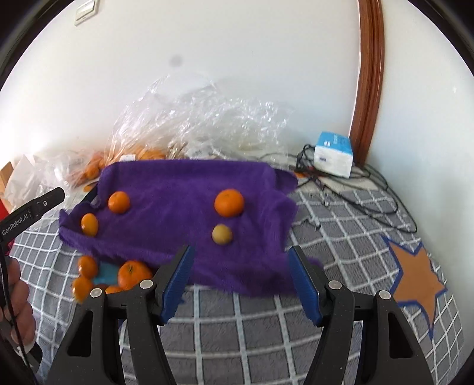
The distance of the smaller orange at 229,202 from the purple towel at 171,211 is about 93 millimeters.
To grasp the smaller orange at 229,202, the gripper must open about 42 millimeters.
